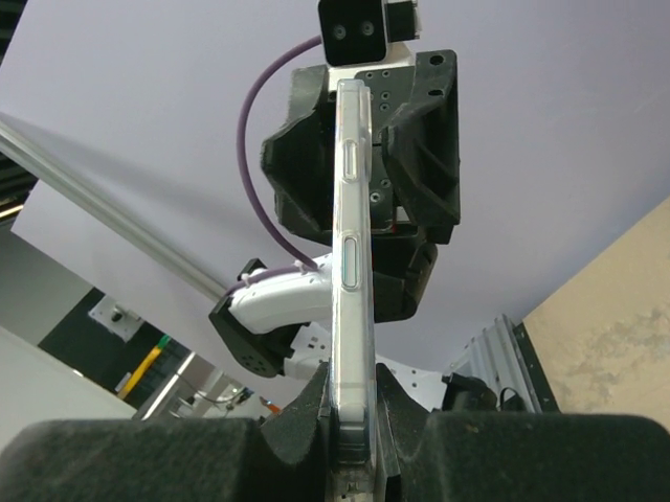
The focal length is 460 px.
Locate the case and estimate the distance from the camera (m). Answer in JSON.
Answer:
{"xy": [351, 263], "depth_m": 0.115}

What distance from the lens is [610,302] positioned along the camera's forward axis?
2.028 ft

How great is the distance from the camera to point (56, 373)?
297.9 cm

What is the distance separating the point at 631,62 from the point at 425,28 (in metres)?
0.294

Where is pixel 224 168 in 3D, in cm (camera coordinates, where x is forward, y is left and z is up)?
(77.2, 18.3, 13.7)

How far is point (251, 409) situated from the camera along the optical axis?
1668mm

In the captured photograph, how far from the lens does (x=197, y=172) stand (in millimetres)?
782

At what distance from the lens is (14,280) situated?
3.270 m

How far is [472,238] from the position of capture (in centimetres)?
75.9

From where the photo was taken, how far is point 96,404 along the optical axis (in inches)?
117.04

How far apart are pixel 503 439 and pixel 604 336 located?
2.196ft

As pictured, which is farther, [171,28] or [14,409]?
[14,409]

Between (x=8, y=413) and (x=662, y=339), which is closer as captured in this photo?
(x=662, y=339)

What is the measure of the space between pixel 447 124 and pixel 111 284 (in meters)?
1.089

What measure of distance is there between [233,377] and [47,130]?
709 mm

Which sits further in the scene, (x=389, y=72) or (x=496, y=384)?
(x=496, y=384)

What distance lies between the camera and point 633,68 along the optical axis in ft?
2.019

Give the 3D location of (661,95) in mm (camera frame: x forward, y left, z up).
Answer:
(624, -470, 224)
